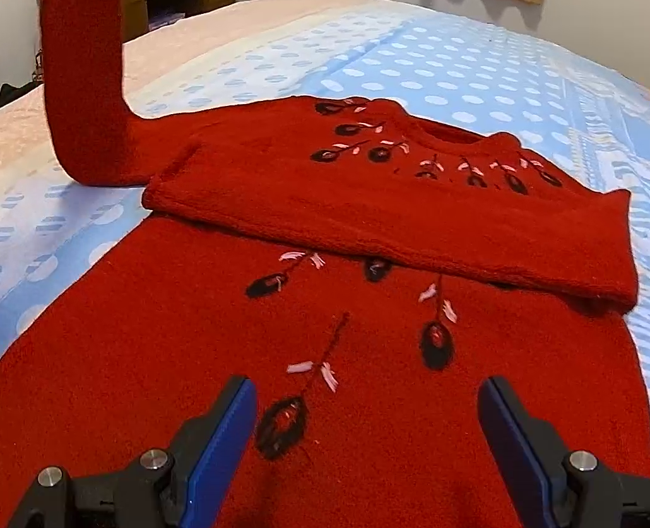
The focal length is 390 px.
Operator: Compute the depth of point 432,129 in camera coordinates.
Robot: ~38.2 centimeters
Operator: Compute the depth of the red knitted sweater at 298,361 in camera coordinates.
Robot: ~18.1 centimeters
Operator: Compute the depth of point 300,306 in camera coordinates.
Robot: ~20.8 centimeters
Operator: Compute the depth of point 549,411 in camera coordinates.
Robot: ~15.8 centimeters
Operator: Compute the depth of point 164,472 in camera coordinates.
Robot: ~6.8 centimeters
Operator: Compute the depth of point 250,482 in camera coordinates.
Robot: ~13.5 centimeters
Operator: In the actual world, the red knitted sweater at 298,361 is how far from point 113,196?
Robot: ~23.5 centimeters
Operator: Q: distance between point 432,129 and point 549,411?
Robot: ~31.1 centimeters
